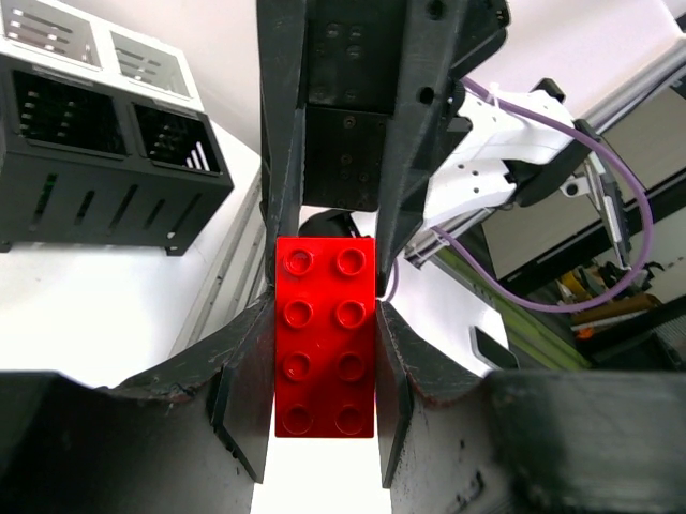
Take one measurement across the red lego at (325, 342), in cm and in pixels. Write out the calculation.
Physical span: about 6.2 cm
Edges: (325, 238), (325, 436)
Span in pixels = 436 - 238 = 198 px
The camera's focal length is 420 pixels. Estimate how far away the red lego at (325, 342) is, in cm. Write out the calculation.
Depth = focal length * physical span / span in pixels = 420 * 6.2 / 198 = 13.2 cm
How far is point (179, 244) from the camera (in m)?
0.476
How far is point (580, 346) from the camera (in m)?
4.047
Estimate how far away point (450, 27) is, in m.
0.164
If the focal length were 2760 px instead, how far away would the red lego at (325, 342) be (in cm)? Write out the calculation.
Depth = focal length * physical span / span in pixels = 2760 * 6.2 / 198 = 86.4 cm
